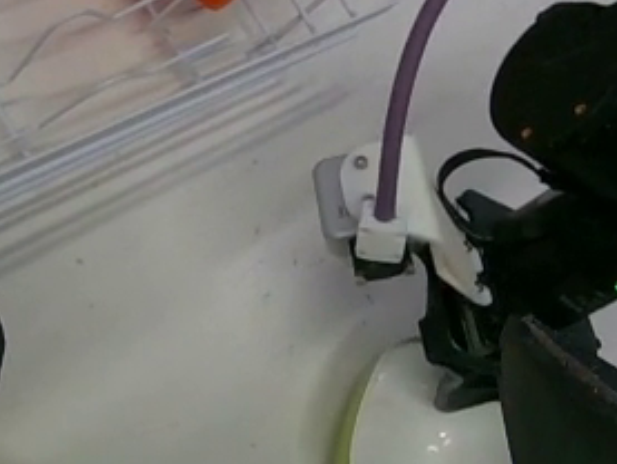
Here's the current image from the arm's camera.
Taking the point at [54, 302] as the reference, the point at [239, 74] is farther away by 9.9 cm.
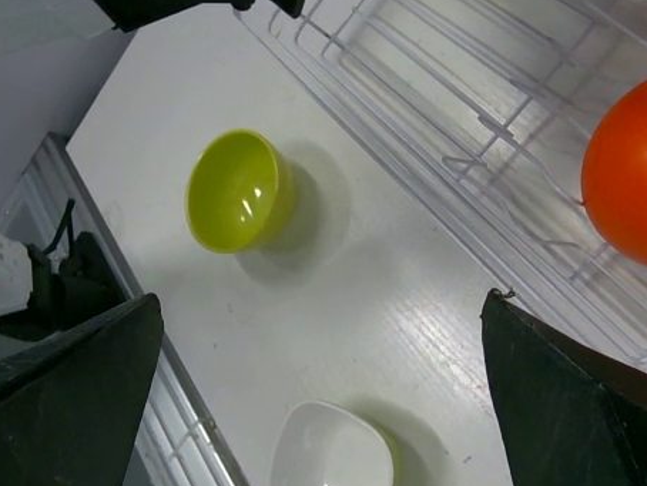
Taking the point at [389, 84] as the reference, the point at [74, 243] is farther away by 21.6 cm.
